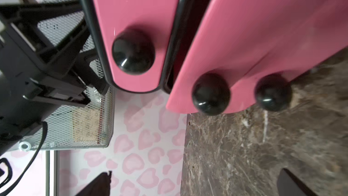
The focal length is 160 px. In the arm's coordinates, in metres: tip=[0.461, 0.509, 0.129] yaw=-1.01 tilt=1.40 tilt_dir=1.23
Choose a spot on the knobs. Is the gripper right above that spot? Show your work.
Knobs: at (210, 94)
Going straight down, the gripper lands at: (330, 180)
Offset right in the image: about 0.010 m (measured in the arm's xy plane; from this camera angle, the point appears left of the landing spot)
Offset up in the image: about 0.052 m
Image right, in the arm's axes = (cos(yaw), sin(yaw)) = (cos(-1.01), sin(-1.01)) = (0.532, -0.847)
Image up, in the arm's axes = (-sin(yaw), cos(yaw)) = (0.847, 0.532)
Move = offset right * image right + offset up * image up = 0.010 * (0.532, -0.847) + 0.052 * (0.847, 0.532) = (0.049, 0.019) m
New position = tip + move = (0.461, 0.509) + (0.049, 0.019) = (0.510, 0.528) m
Length of the move = sqrt(0.049^2 + 0.019^2) = 0.053 m
Lined up (within 0.02 m)? 0.053 >= 0.02, so no
